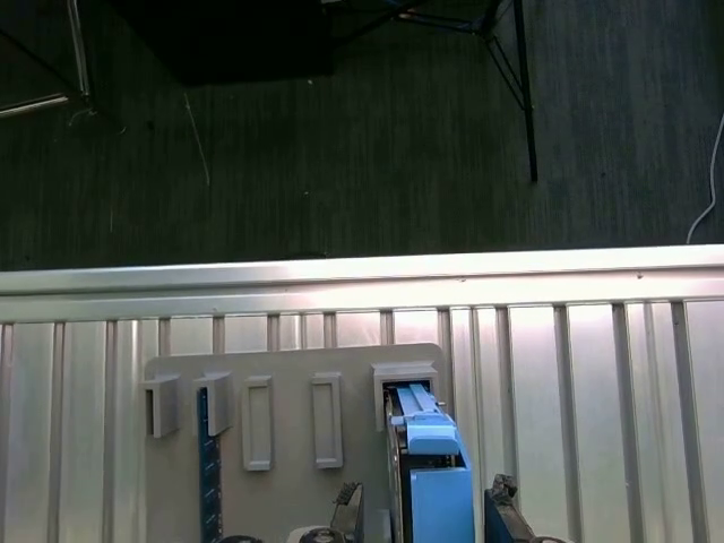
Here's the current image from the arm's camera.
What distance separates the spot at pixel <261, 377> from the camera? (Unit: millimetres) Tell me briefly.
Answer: The distance between the lens and the spot at pixel <261, 377> is 281 millimetres.
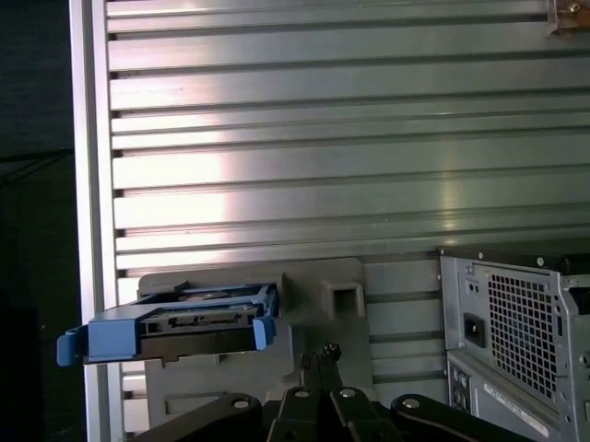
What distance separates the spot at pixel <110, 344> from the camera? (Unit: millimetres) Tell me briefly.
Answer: The distance between the lens and the spot at pixel <110, 344> is 195 millimetres.
